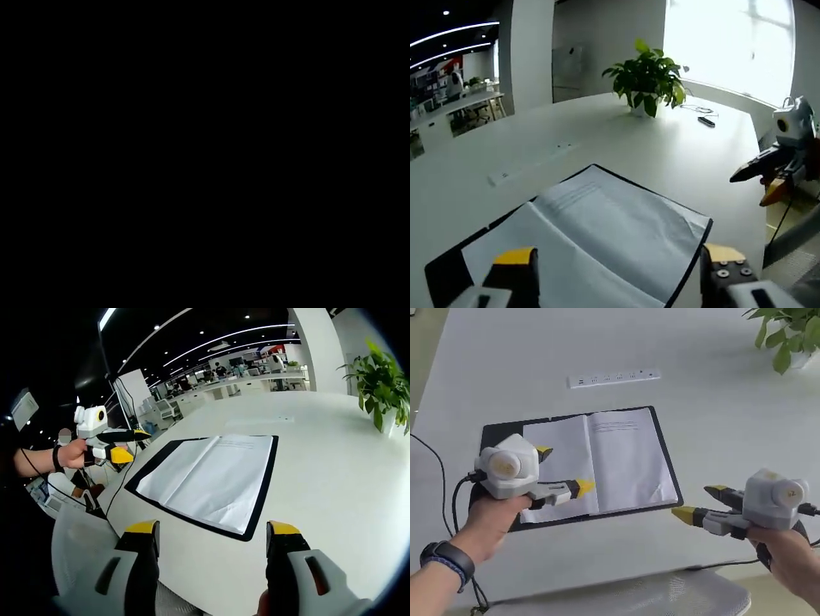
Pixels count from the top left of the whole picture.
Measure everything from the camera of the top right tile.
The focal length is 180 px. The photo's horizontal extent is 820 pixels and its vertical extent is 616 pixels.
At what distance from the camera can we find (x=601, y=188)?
376 millimetres

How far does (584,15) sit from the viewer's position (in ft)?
8.50

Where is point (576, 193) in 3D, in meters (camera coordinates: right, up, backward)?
(-0.079, -0.078, -0.356)

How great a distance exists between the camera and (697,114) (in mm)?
1045

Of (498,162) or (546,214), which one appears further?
(498,162)

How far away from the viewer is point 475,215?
28.2 cm

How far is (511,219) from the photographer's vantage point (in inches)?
11.22

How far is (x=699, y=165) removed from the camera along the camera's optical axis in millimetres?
492

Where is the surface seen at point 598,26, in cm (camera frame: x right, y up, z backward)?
(-28.9, 220.0, -254.6)

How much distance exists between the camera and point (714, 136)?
28.31 inches

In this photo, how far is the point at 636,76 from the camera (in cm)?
77.1

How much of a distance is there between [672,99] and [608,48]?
7.591 feet

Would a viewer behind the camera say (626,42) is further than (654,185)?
Yes

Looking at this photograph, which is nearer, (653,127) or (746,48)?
(653,127)

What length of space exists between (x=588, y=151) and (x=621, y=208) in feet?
0.83

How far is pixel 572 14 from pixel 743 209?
12.785 feet

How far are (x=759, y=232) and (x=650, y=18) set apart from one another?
9.222 feet
